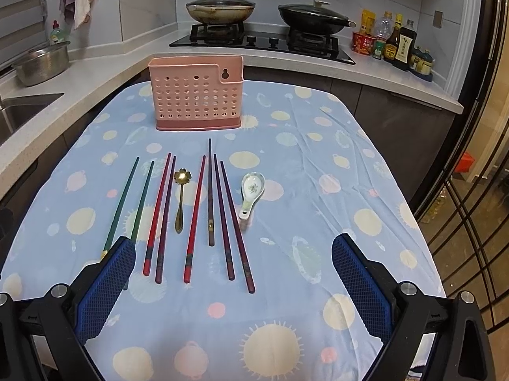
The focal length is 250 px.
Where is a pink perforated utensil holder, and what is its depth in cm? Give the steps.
Pixel: (196, 91)
Endpoints: (152, 94), (242, 91)
Span in pixels = √((242 - 152)² + (94 - 91)²) = 90 px
Actual span ≈ 17.9 cm
Depth = focal length × actual span / span in pixels = 250 × 17.9 / 90 = 49.7 cm
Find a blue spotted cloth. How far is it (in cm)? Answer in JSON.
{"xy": [203, 342], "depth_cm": 20.8}
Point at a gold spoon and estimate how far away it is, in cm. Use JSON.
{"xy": [181, 177], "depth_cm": 38.0}
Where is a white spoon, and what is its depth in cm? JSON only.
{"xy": [253, 184], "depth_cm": 39.0}
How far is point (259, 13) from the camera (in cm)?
115.0
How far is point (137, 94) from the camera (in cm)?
64.1
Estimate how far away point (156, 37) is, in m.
1.038
